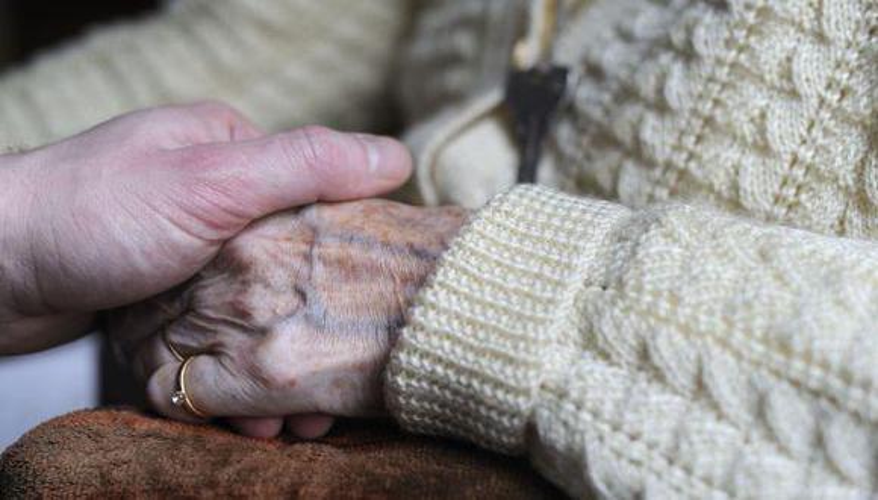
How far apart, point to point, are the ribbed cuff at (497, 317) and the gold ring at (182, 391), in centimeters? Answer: Looks like 11.0 centimeters.
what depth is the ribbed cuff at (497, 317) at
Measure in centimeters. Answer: The camera is 39.9 centimeters from the ribbed cuff at (497, 317).
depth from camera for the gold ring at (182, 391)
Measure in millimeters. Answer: It's 441 millimeters away.
